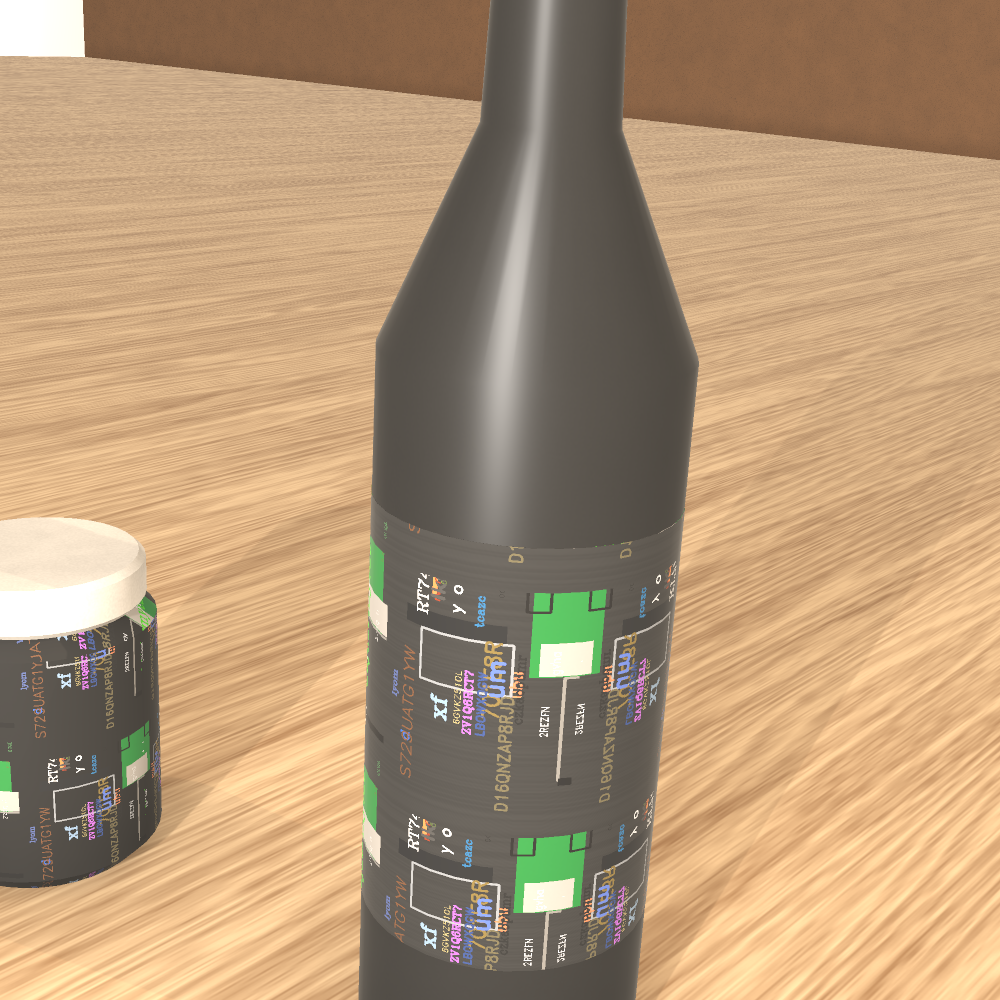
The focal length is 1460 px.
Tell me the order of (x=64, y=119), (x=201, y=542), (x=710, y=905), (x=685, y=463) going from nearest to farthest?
1. (x=685, y=463)
2. (x=710, y=905)
3. (x=201, y=542)
4. (x=64, y=119)

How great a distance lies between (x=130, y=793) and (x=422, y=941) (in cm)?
13.1

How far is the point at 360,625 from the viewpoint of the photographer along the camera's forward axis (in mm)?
642

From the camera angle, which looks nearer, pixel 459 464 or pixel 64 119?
pixel 459 464

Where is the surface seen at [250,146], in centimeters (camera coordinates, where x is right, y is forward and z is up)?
(-43.9, 256.4, 62.2)

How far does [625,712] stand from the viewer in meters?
0.342

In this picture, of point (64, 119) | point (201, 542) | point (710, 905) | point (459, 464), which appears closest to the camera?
point (459, 464)

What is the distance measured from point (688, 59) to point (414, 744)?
3468 mm

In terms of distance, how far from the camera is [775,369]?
115.3 cm

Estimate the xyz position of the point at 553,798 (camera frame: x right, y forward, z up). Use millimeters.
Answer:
(12, 340, -70)

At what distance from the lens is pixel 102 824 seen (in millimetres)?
441

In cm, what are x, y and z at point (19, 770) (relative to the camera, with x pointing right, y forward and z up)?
(-14.0, 42.4, -7.9)

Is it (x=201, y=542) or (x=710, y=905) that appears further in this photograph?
(x=201, y=542)

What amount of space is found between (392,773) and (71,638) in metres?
0.122

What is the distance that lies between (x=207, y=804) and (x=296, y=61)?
429.3cm

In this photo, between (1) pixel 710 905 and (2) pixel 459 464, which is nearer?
(2) pixel 459 464

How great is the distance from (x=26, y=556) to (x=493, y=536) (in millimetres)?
183

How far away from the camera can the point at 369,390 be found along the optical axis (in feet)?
3.362

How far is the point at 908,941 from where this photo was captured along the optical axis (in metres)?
0.442

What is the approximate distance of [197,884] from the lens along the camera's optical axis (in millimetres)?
451

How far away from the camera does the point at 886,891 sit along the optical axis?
0.467m

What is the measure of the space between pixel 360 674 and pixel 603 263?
31.8 cm

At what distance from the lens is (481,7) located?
397.6 centimetres
